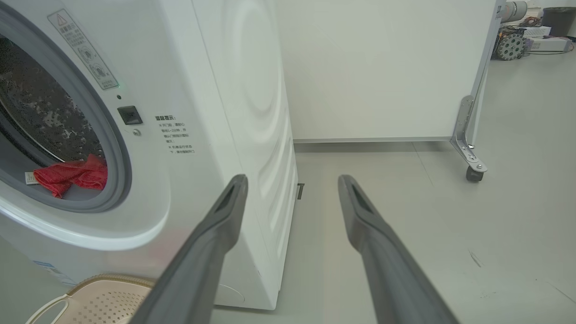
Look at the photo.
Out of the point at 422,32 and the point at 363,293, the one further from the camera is the point at 422,32.
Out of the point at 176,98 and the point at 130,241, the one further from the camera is the point at 130,241.
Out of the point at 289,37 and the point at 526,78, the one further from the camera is the point at 526,78.
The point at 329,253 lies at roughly 59.9 cm from the camera.
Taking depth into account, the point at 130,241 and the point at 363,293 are 48.8 cm apart.
